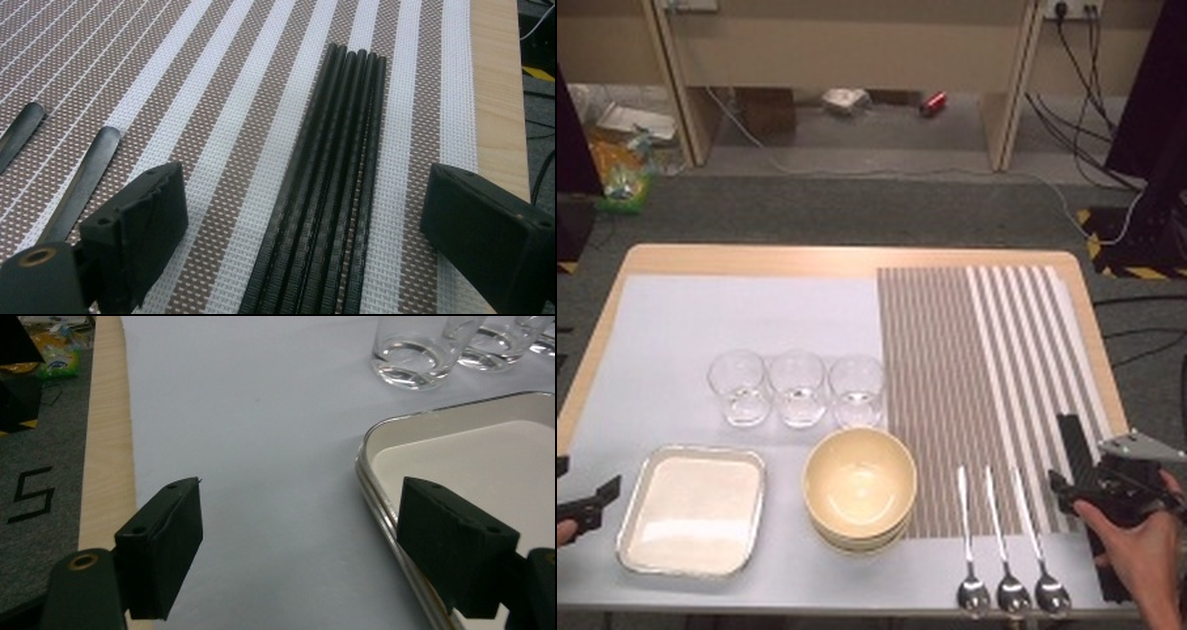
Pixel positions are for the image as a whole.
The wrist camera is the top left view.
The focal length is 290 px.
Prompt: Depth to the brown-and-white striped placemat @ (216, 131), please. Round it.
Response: approx. 5 inches

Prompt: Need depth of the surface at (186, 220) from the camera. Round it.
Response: approx. 4 inches

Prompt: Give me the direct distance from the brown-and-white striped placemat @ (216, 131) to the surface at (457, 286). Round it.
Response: approx. 4 inches

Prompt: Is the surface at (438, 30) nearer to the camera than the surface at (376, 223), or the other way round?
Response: the surface at (376, 223)

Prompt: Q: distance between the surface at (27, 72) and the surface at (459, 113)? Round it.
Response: approx. 8 inches

